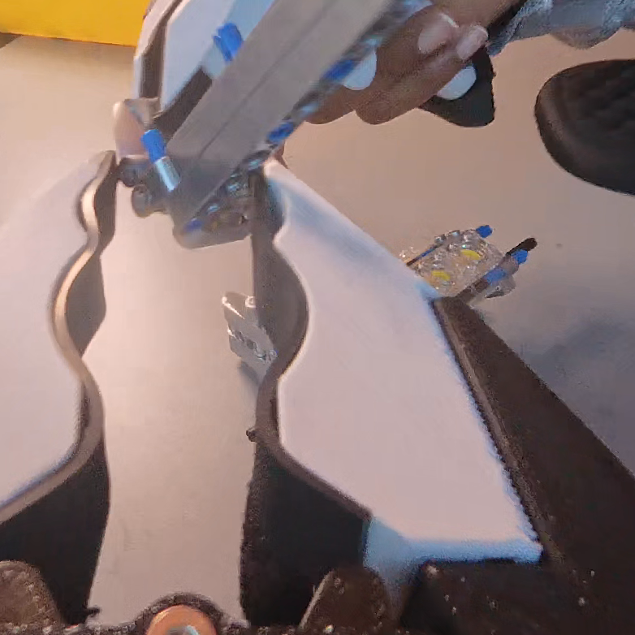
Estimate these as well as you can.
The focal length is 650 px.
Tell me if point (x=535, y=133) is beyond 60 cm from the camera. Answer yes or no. No.
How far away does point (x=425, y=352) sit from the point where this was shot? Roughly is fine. 9 cm.
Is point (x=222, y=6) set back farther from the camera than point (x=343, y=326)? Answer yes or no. Yes.
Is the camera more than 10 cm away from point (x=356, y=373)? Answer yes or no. No.
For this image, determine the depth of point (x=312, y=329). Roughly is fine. 9 cm.
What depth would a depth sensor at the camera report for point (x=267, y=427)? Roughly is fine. 8 cm.
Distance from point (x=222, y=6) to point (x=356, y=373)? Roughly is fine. 11 cm.
